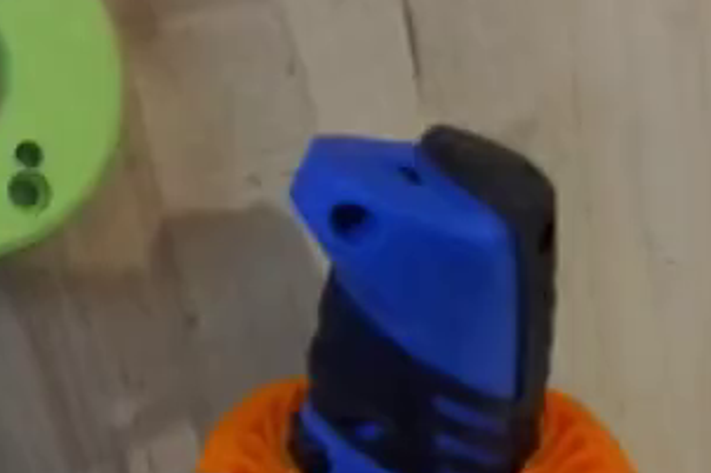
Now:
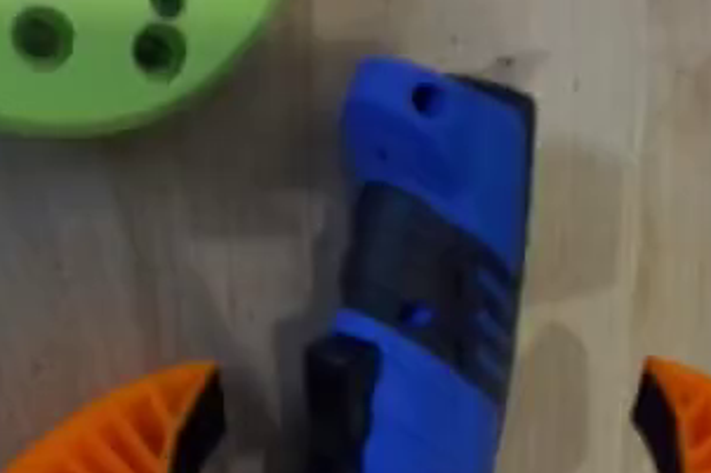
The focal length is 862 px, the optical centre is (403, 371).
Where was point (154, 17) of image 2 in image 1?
[20, 168]
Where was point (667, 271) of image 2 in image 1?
hidden
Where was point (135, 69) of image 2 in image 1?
[13, 207]
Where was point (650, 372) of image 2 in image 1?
moved
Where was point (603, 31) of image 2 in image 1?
[390, 126]
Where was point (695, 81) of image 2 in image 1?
hidden
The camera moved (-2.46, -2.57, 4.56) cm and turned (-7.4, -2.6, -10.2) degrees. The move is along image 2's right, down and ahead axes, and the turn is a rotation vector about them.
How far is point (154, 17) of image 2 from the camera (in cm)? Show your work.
Same point in image 1: (20, 168)
Lens distortion: small
With the camera's turn undone = (20, 168) rotated by (7.4, 2.6, 10.2) degrees = (103, -13)
Disparity in x = 103 - 154 = -51 px
Pixels from centre = 103 - 403 = -300 px
Depth = (focal length * move right - pixels from centre * move ahead) / disparity = (862 * (-2.46) - (-300) * 4.56) / (-51) = (-2120.52 - (-1368)) / (-51) = -752.52 / (-51) = 14.8 cm
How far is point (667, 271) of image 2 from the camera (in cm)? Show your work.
Same point in image 1: hidden, so can't triangulate
Estimated depth ~ 24.6 cm
